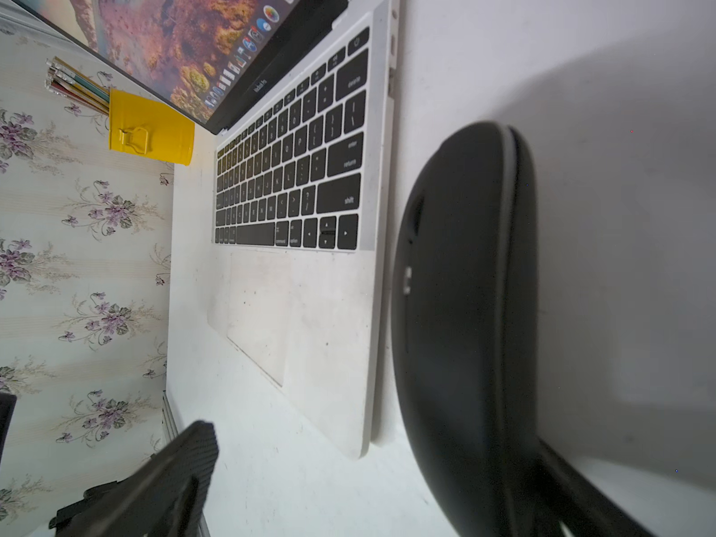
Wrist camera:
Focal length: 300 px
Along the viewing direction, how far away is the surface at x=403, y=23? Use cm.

12.9

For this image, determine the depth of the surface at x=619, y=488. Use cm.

7.6

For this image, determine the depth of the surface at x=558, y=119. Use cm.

8.5

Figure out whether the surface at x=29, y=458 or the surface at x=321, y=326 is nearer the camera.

surface at x=321, y=326

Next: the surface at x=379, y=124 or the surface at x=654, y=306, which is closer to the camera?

surface at x=654, y=306

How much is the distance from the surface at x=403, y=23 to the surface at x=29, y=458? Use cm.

98.7

